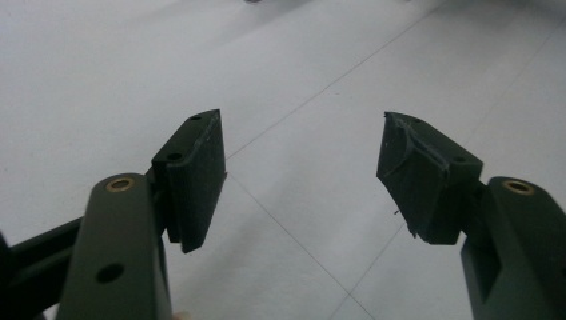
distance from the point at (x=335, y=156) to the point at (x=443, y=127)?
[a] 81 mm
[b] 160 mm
[a] 81 mm
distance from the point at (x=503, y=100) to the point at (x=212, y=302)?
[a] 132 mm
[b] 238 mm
[b] 238 mm
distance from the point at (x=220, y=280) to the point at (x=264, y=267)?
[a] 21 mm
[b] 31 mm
[a] 21 mm
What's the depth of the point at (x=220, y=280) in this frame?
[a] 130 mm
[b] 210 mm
[a] 130 mm
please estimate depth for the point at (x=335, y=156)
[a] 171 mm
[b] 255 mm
[a] 171 mm
